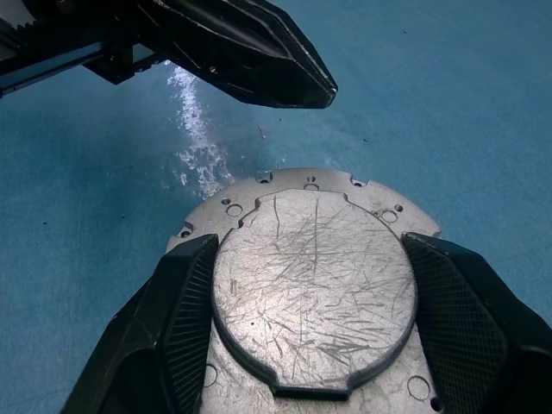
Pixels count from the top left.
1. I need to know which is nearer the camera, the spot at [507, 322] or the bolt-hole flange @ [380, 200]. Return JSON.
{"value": "spot at [507, 322]"}
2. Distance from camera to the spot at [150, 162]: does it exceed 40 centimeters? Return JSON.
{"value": false}
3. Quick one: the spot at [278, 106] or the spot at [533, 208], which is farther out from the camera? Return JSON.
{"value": "spot at [533, 208]"}
